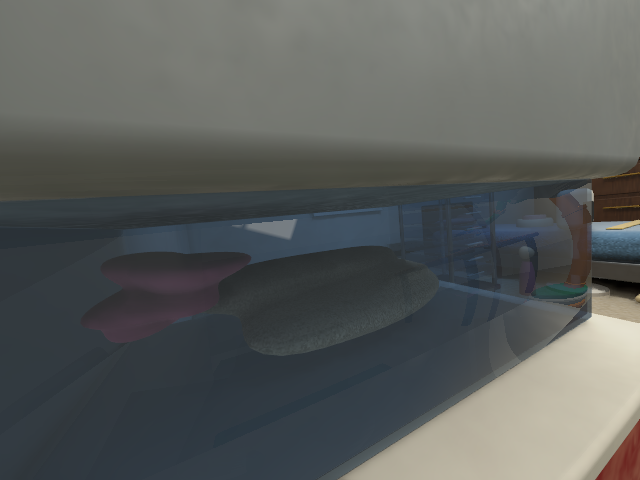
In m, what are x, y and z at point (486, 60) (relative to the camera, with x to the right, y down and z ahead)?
(0.171, -0.184, 0.239)

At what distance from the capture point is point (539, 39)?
0.920 ft

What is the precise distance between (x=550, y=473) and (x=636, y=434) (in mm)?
311

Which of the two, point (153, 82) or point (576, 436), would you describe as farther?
point (576, 436)

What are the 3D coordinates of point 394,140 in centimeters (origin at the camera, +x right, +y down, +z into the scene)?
(6.2, -8.2, 19.2)

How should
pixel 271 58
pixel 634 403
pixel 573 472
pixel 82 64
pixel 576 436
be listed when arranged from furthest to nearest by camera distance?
pixel 634 403
pixel 576 436
pixel 573 472
pixel 271 58
pixel 82 64

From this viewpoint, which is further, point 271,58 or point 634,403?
point 634,403

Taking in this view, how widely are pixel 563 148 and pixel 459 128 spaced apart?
0.711 ft

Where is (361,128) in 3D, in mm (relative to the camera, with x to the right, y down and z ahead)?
(32, -85, 178)

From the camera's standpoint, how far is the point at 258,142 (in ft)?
0.484

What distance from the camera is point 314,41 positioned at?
0.159 meters

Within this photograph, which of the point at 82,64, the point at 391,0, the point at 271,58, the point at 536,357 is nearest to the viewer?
the point at 82,64

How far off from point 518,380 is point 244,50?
1.736ft

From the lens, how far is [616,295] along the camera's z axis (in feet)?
5.409

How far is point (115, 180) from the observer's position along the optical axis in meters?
0.130

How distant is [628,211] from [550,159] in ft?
10.318

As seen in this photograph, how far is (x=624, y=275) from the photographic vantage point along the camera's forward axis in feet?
5.150

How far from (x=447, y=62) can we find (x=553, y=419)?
1.414 feet

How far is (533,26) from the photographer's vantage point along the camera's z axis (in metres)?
0.274

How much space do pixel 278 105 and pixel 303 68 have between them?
33 mm

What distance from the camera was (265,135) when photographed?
148mm

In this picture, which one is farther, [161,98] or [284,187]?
[284,187]

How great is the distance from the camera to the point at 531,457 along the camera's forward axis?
0.818ft
